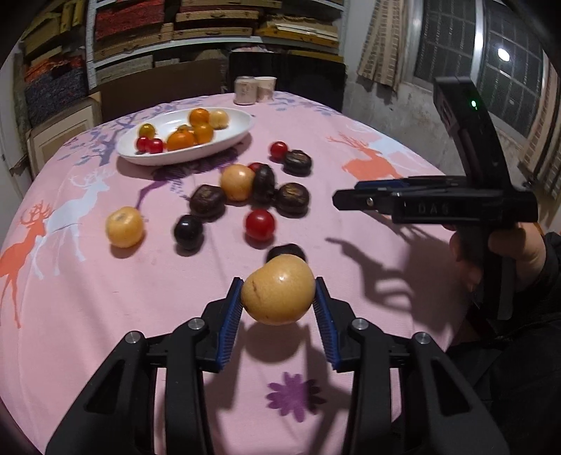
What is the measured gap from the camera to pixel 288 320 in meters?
0.10

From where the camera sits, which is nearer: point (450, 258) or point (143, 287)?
point (143, 287)

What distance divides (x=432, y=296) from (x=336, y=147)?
12.21 inches

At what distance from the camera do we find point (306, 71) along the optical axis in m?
1.29

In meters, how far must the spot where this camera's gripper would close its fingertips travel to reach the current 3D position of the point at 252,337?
0.04

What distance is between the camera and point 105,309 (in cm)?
12.5

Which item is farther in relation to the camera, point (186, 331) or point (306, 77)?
point (306, 77)

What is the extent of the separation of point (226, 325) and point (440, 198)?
133mm

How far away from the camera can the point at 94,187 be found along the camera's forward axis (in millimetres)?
245

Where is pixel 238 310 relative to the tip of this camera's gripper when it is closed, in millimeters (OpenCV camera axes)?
(-19, 4, -32)

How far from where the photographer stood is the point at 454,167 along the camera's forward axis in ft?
3.39

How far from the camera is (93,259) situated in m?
0.16

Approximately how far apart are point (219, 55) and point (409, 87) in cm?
136.5

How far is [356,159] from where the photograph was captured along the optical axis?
0.35 meters

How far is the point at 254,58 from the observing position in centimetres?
108.1

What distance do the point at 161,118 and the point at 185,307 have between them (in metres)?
0.43

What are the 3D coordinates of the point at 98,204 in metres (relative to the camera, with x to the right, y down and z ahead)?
(-0.244, -0.035, 0.218)

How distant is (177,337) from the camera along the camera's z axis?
6.4cm

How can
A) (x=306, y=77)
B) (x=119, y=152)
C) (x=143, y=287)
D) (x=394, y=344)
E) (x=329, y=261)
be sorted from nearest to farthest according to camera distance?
(x=394, y=344) → (x=143, y=287) → (x=329, y=261) → (x=119, y=152) → (x=306, y=77)

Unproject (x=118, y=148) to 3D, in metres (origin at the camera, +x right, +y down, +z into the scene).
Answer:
(-0.265, -0.138, 0.269)

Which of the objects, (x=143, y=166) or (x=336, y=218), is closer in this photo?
(x=336, y=218)

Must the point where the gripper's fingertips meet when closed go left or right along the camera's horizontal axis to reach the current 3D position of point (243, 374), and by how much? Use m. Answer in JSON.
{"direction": "left", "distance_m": 0.022}

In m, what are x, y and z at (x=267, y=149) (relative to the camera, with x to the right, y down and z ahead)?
(-0.017, -0.137, 0.345)

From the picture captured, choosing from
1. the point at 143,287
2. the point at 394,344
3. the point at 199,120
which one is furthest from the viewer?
the point at 199,120

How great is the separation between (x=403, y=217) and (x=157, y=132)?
46.0cm

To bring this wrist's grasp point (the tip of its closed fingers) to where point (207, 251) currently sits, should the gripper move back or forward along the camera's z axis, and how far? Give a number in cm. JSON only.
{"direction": "forward", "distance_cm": 5.8}

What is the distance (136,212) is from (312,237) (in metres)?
0.18
